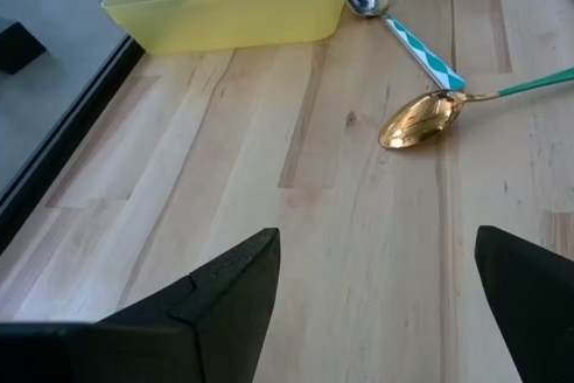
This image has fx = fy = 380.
in this photo, which way does the teal patterned handle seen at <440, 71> have to slide to end up at the yellow bin seen at <189, 7>: right or left?
A: left
B: right
A
In the image, is the yellow bin seen at <189, 7> down or up with respect to the teal patterned handle?
A: down
B: up
B
Does a 100 mm forward stroke of the gripper carry the fingertips past the teal patterned handle?
A: Yes
B: No
B
